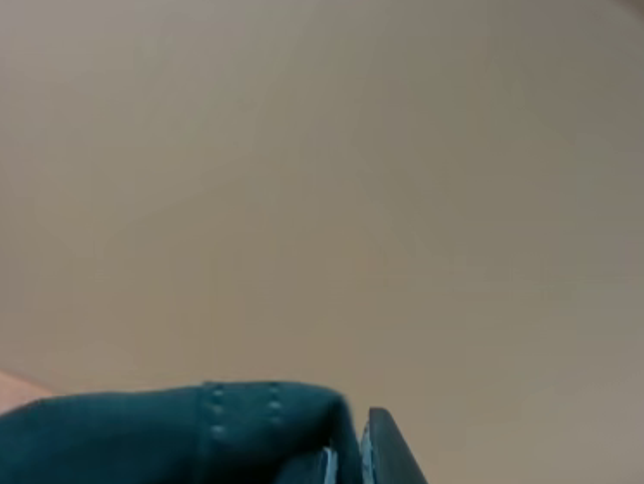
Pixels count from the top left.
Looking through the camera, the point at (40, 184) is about 26 in away.
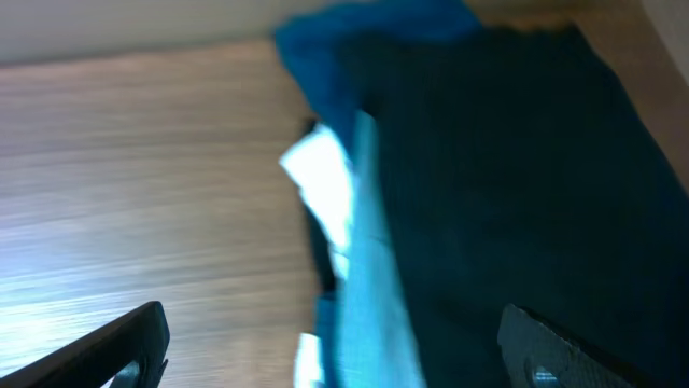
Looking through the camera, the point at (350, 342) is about 9 in away.
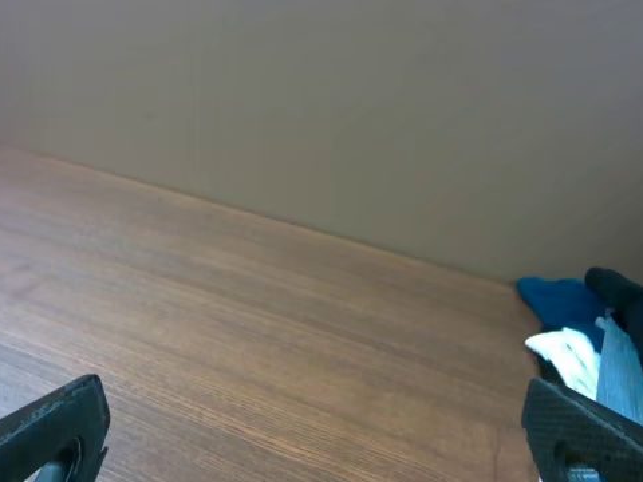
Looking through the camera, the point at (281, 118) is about 24 in away.
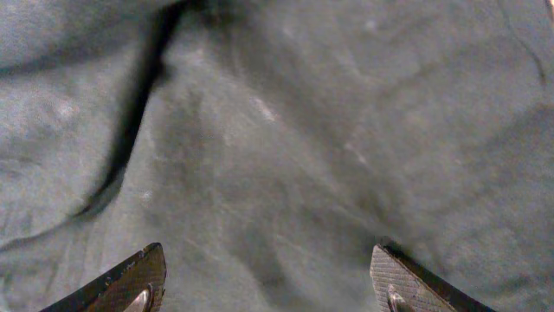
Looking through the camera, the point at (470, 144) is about 4 in away.
